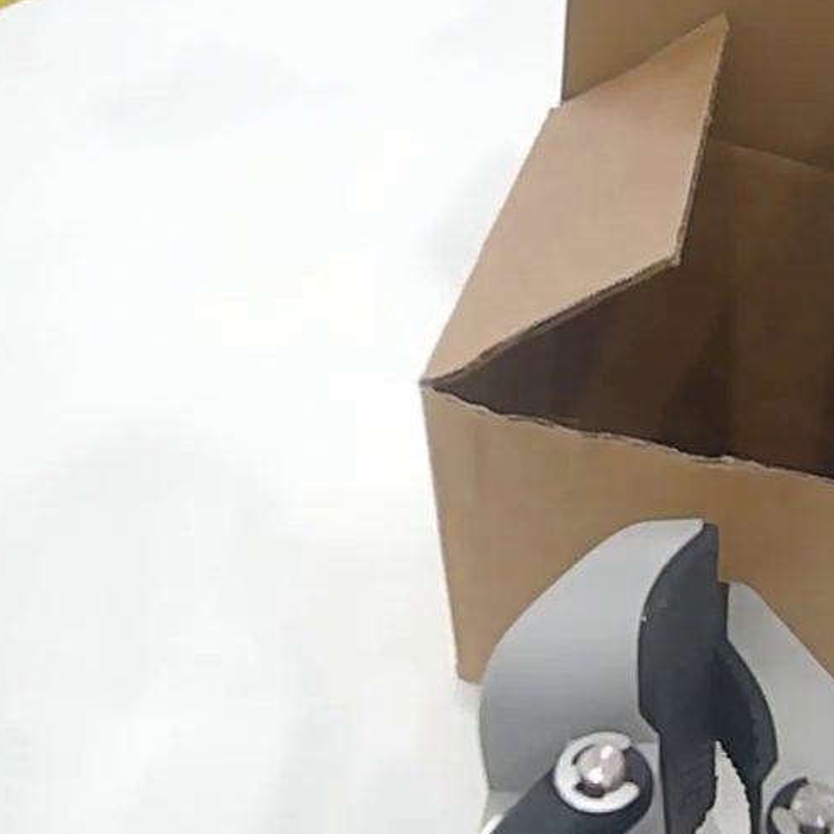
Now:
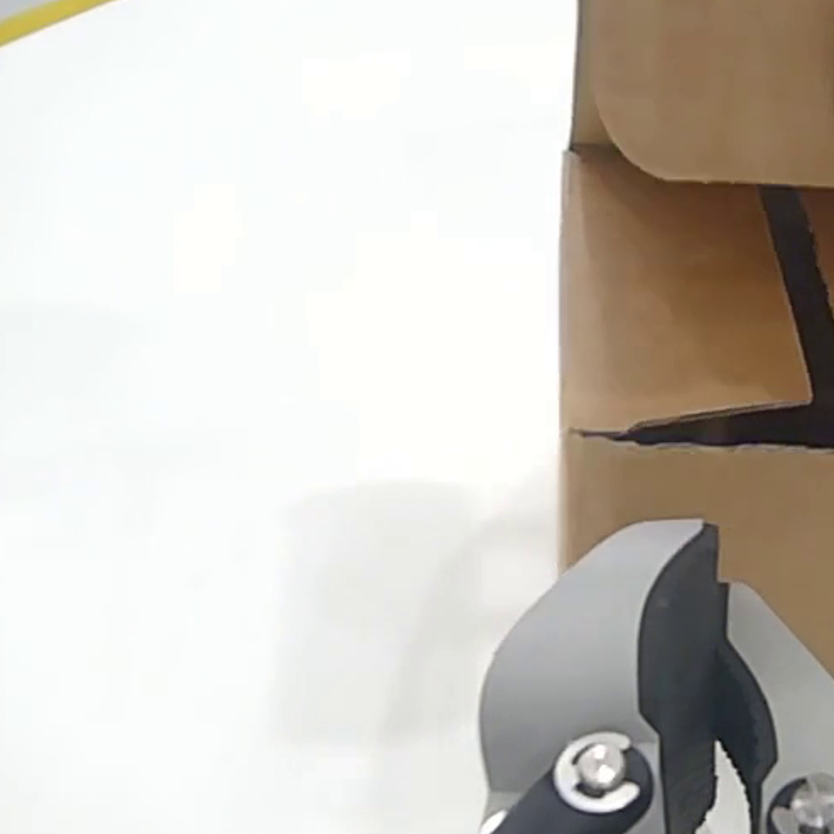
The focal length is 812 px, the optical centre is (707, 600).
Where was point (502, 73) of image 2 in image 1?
[343, 128]
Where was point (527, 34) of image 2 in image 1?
[374, 79]
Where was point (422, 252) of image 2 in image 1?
[242, 367]
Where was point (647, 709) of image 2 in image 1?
on the gripper
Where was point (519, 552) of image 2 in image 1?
[369, 782]
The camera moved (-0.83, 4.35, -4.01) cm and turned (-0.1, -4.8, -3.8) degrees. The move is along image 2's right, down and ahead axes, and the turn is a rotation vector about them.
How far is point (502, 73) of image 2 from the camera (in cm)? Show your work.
Match in image 1: (343, 128)
Lens distortion: too large to triangulate
Depth: about 32.3 cm
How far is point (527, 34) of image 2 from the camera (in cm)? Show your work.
Match in image 1: (374, 79)
Lens distortion: too large to triangulate
Depth: about 34.4 cm
